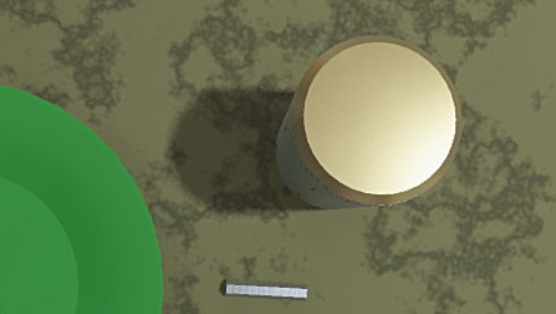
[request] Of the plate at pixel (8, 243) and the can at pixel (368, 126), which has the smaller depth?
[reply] The can
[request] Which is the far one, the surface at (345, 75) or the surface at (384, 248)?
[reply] The surface at (384, 248)
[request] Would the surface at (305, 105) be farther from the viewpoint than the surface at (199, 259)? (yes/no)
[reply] No
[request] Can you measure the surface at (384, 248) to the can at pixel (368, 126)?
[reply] Roughly 13.7cm
